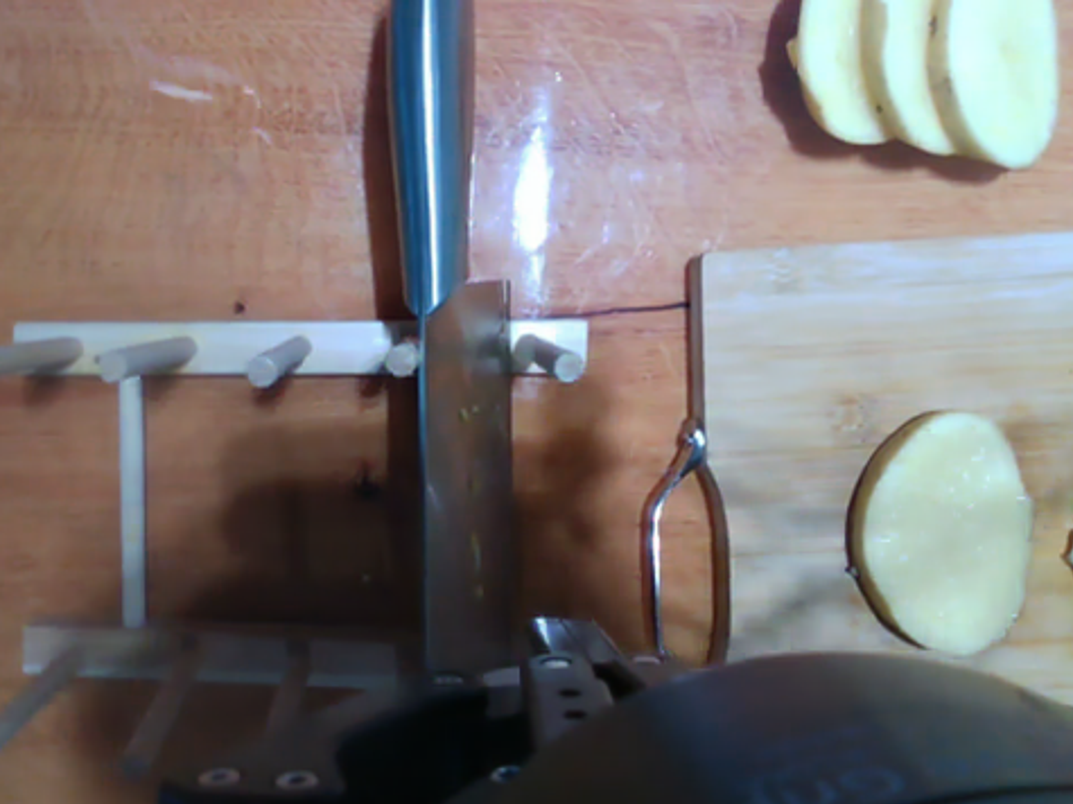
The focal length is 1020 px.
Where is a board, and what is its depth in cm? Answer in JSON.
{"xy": [855, 337], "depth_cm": 36.9}
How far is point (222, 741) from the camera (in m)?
0.409
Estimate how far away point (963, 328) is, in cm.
36.8
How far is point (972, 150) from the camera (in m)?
0.350
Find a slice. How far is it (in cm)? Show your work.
Location: (940, 507)
Opposite edges: (852, 534), (1028, 534)
Apparent span = 1028 - 852 = 176 px
Real span ~ 6.1 cm
Distance = focal length * real span / apparent span = 1020 * 6.1 / 176 = 35.4 cm
